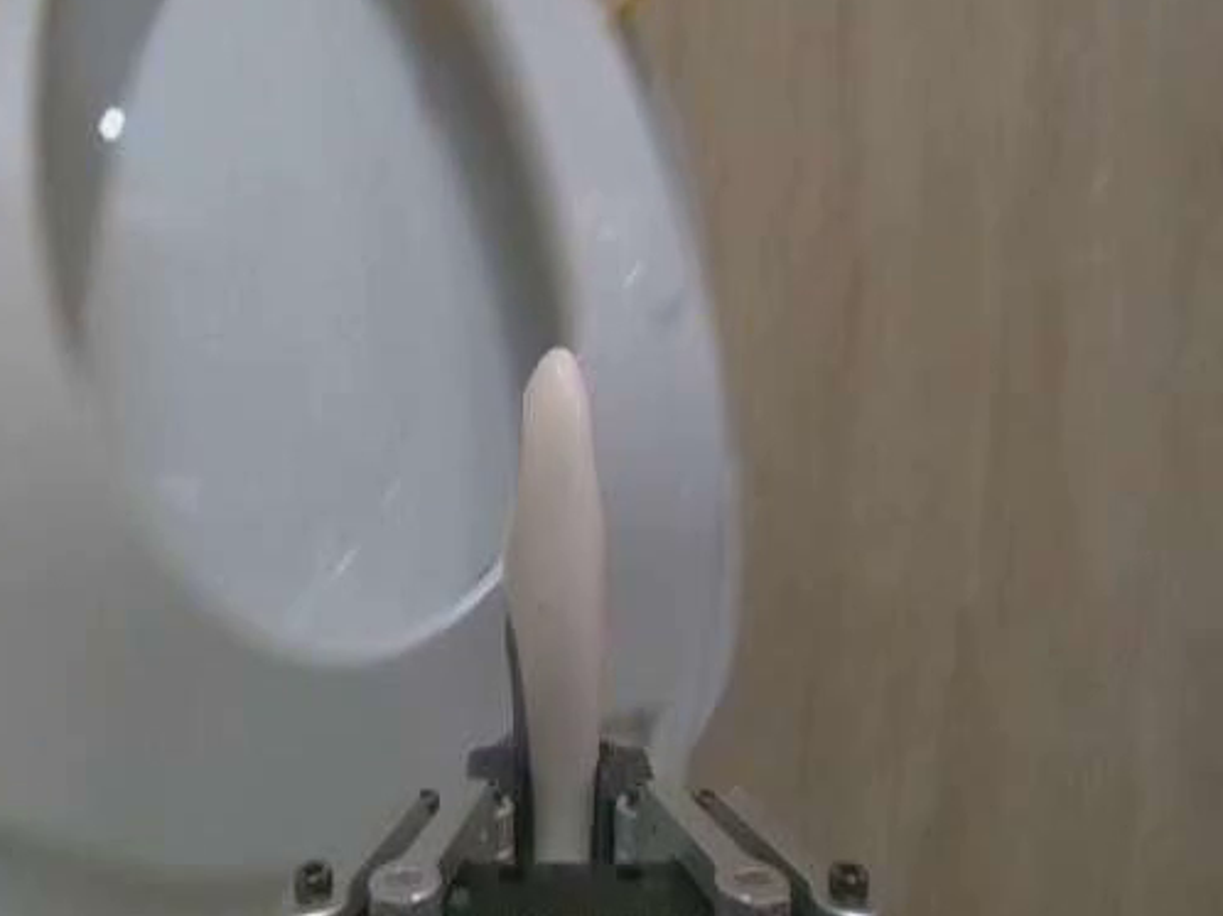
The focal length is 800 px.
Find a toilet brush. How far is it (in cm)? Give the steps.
Pixel: (561, 585)
Edge pixels: (509, 606), (605, 606)
Size in pixels = 605 - 509 = 96 px
True size ≈ 2.0 cm
Distance from the camera = focal length × true size / size in pixels = 800 × 2.0 / 96 = 16.7 cm
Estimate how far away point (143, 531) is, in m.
0.24
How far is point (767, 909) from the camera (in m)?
0.12
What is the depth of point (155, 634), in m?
0.24
